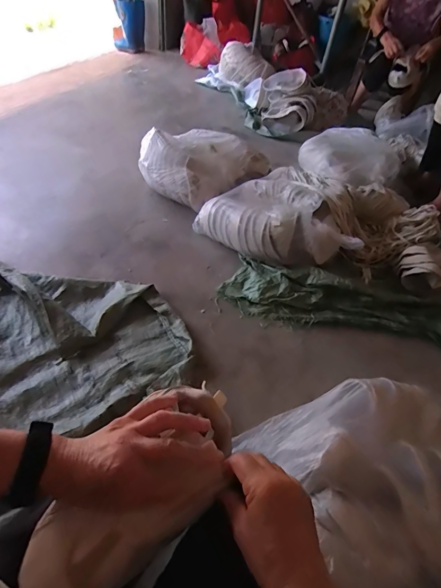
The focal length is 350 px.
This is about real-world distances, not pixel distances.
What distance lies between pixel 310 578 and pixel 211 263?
1.032 metres

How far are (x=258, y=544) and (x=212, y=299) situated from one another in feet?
2.850

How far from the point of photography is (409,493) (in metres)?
0.606

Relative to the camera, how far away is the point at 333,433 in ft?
2.068

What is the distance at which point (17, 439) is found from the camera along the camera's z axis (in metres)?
0.327

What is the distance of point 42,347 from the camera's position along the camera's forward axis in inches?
36.66

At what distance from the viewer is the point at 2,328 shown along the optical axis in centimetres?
95.7

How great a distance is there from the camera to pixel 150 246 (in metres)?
1.279

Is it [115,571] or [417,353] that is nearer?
[115,571]

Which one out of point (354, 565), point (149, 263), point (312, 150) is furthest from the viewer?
point (312, 150)

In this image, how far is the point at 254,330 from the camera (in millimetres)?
1044

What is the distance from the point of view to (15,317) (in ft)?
3.291

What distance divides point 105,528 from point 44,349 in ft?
2.295

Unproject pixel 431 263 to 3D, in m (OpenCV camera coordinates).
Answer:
(0.675, -0.099, 1.117)

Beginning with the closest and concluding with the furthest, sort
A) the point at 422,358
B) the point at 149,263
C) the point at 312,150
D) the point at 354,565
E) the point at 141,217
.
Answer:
the point at 354,565, the point at 422,358, the point at 149,263, the point at 141,217, the point at 312,150

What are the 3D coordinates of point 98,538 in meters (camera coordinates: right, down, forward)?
(-0.116, 0.232, 0.329)

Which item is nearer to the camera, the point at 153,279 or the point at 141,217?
the point at 153,279

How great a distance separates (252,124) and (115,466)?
224.1cm

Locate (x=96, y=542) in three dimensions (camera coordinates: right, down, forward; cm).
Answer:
(-11.7, 23.4, 32.7)

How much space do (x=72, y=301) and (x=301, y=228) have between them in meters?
0.745

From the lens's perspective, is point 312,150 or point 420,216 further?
point 312,150

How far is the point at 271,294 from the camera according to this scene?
1.122 m

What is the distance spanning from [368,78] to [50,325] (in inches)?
88.48
